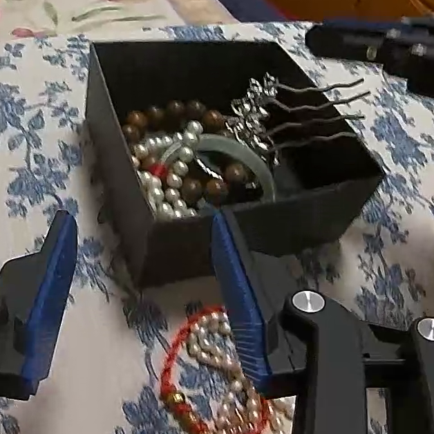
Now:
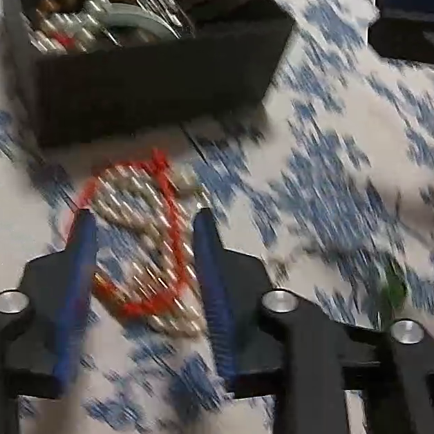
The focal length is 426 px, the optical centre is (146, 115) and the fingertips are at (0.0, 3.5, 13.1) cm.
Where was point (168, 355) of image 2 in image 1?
out of view
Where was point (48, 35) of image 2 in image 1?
[143, 163]
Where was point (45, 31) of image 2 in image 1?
[138, 156]
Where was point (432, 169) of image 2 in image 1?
out of view
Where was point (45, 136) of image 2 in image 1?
[142, 275]
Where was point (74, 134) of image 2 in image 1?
[168, 273]
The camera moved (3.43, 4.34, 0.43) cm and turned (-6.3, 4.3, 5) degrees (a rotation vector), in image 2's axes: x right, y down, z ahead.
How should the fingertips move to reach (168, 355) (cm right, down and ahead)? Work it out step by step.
Same point in image 1: out of view, so can't triangulate
Estimated depth ~ 13.4 cm
Right of the camera ~ 0.8 cm
Down from the camera ~ 8.5 cm
From the fingertips = (right, down, depth) - fingertips = (0.8, 8.5, 13.4) - (0.0, 3.5, 13.1) = (0.8, 5.0, 0.3) cm
Between the fingers? no
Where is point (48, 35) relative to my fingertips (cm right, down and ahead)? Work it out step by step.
Same point in image 1: (143, 163)
Lens distortion: small
With the camera's turn undone = (143, 163) rotated by (6.3, -4.3, -5) degrees = (113, 118)
Shift in y = 118 - 35 = 83 px
Pixels from centre = 118 - 115 = 3 px
Depth = (focal length * move down - pixels from centre * move ahead) / shift = (426 * 4.34 - 3 * 0.43) / 83 = (1848.84 - 1.29) / 83 = 1847.55 / 83 = 22.3 cm
Right of the camera ~ -5.3 cm
Down from the camera ~ -4.3 cm
From the fingertips = (right, down, depth) - fingertips = (-5.3, -4.3, 22.3) - (0.0, 3.5, 13.1) = (-5.3, -7.8, 9.2) cm
Between the fingers? no
